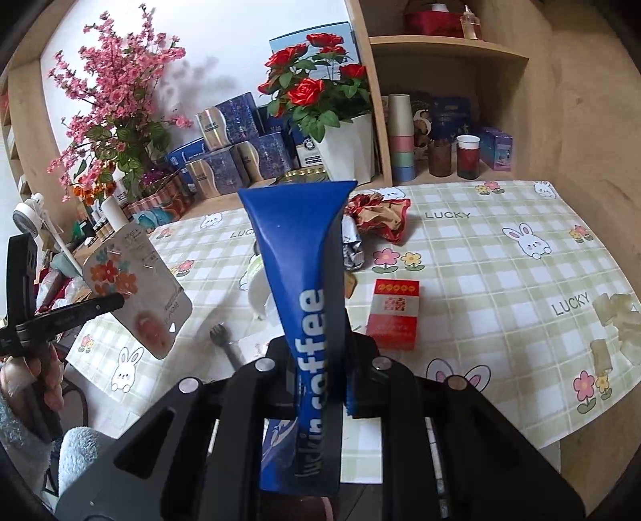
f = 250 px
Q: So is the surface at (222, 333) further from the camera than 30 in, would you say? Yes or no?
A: No.
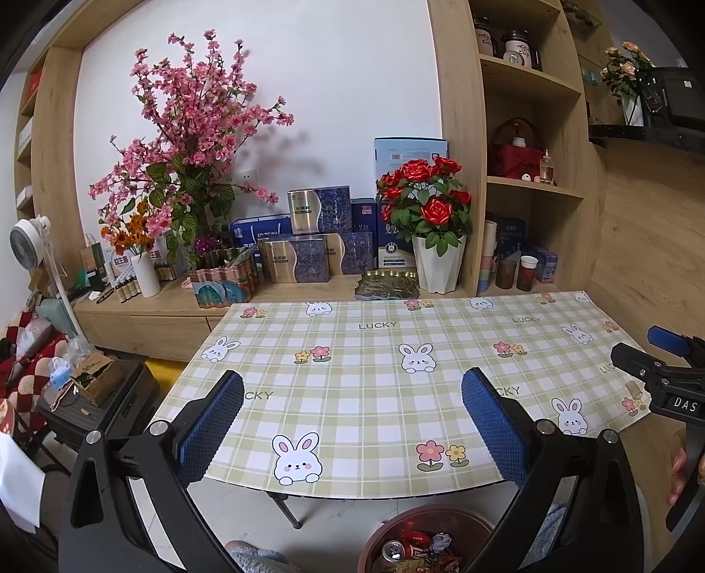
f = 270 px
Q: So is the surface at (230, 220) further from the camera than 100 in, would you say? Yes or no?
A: No.
